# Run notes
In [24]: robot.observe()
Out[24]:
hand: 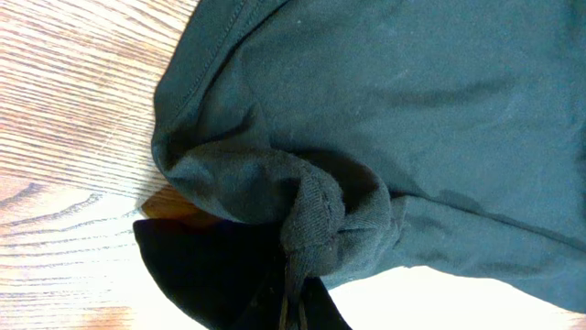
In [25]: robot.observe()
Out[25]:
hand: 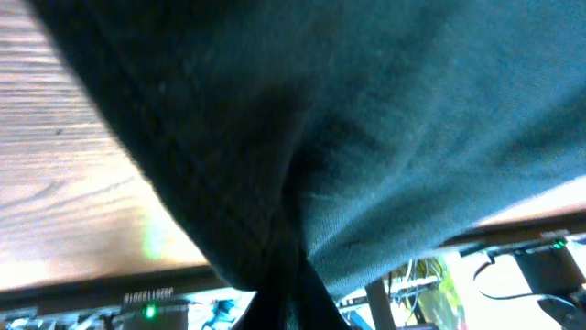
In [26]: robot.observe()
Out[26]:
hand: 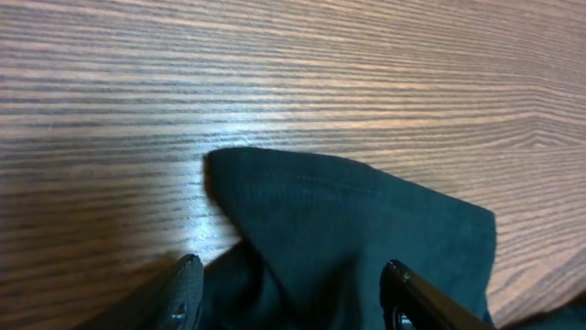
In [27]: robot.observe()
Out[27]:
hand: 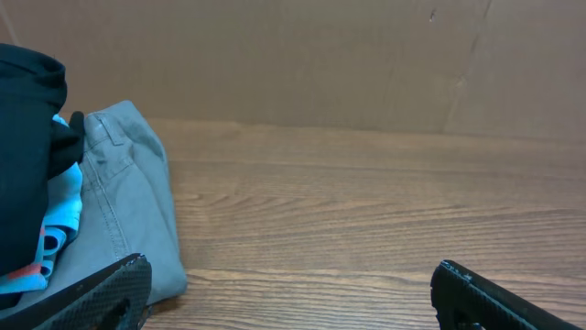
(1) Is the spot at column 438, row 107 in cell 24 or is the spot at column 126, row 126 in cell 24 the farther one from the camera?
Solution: the spot at column 438, row 107 in cell 24
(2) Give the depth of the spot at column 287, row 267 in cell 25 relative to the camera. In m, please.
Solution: 0.083m
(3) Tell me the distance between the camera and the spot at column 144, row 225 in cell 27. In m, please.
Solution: 0.260m
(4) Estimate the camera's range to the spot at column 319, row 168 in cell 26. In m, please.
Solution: 0.134m
